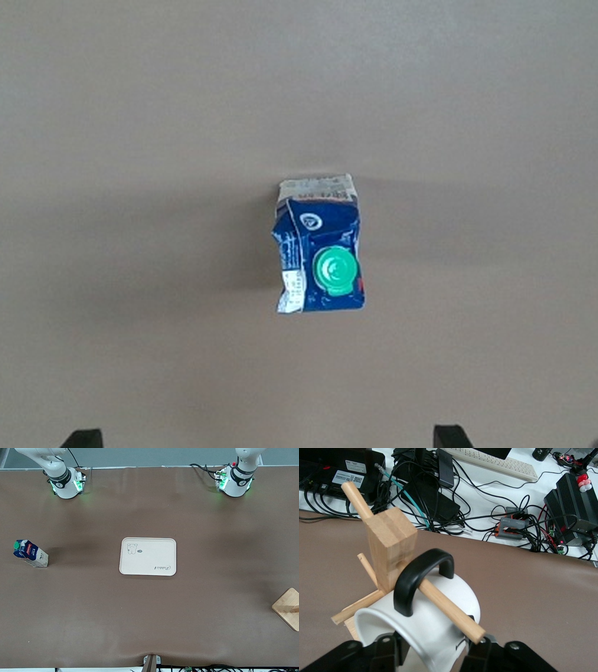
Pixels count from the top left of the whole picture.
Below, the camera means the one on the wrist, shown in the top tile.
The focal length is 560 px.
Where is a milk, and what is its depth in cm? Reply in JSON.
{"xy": [318, 264], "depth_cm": 40.6}
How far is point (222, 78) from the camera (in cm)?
57.0
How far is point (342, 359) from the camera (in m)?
0.64
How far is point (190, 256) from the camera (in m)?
0.62
